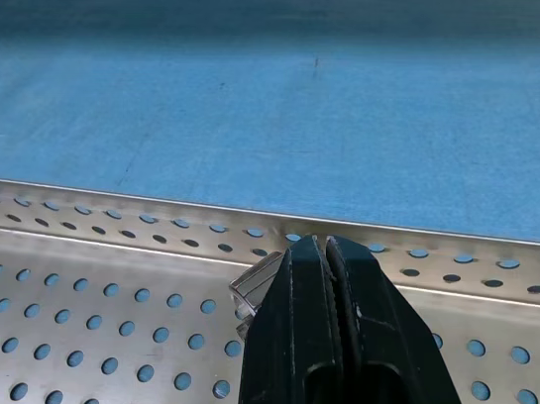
Q1. Which is nearer in depth, the spot at [304, 96] or the spot at [10, 236]? Reply in plain English.
A1. Comparing how far the spot at [304, 96] and the spot at [10, 236] are from the camera, the nearer is the spot at [10, 236].

Q2. what depth is the spot at [209, 106] at
Reply in plain English.
A2. As far as I can tell, the spot at [209, 106] is 21.2 cm from the camera.

Q3. What's the distance to the spot at [512, 68] from the camera position? Reply in plain English.
A3. The camera sees the spot at [512, 68] at a depth of 20.6 cm.

